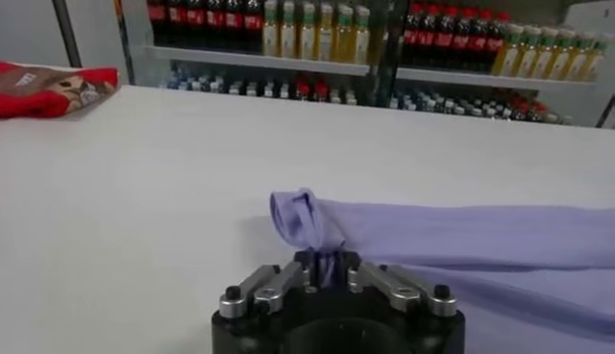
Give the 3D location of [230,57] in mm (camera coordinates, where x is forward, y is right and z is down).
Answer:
(1244, -305, -490)

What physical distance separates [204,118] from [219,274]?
0.292m

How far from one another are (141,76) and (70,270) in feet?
4.168

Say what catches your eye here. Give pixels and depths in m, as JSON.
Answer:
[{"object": "lavender cloth", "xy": [309, 220], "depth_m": 0.273}]

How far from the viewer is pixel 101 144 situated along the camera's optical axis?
363 mm

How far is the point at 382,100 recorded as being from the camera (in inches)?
50.10

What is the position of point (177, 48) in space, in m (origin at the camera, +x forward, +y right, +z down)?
(1.236, -0.511, -0.522)

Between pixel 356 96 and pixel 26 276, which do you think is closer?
pixel 26 276

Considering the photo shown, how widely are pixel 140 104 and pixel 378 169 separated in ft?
1.205

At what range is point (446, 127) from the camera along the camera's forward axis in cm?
51.3

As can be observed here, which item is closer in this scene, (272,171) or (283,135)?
(272,171)

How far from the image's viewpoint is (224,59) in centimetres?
125.2

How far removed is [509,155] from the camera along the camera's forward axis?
1.467 feet

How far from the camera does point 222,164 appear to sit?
356 mm

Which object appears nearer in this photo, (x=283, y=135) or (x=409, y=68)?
(x=283, y=135)

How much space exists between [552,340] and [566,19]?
1955 millimetres

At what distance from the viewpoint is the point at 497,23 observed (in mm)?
1259

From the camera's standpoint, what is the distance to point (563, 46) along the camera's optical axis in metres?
1.290
